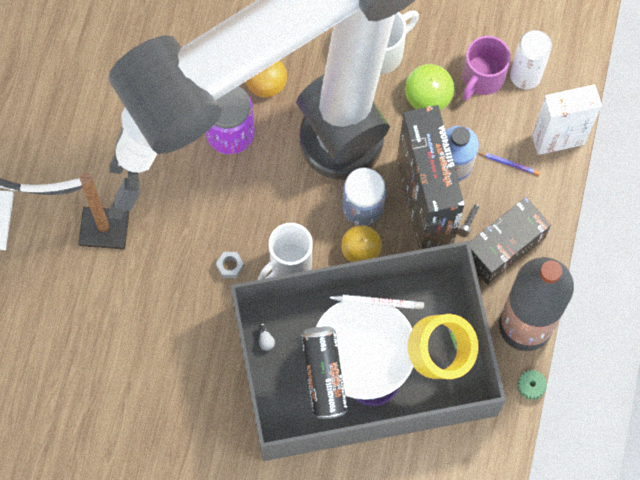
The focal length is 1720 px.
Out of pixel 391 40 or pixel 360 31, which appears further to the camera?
pixel 391 40

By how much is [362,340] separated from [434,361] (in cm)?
12.4

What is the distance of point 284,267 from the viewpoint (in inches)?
107.33

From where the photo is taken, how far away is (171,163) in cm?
286.8

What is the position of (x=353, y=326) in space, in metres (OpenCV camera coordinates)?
(0.053, 0.138, 2.744)

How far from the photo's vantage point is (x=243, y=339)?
265.4 centimetres

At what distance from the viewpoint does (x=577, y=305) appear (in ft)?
11.91

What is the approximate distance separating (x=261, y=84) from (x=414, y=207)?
0.33m

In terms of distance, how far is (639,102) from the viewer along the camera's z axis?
377.1 centimetres

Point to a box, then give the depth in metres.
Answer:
(508, 240), 2.755 metres

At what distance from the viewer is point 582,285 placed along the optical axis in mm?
3645

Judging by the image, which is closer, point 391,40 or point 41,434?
point 41,434

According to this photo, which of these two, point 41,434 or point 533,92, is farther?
point 533,92

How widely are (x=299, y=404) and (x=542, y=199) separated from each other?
1.740ft

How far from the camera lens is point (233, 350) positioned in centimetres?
277.2

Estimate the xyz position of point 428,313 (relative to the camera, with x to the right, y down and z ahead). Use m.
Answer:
(0.176, 0.119, 2.790)

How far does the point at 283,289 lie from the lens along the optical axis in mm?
2743

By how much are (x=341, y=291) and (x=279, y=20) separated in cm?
66.7

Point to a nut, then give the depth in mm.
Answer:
[230, 257], 2807 mm
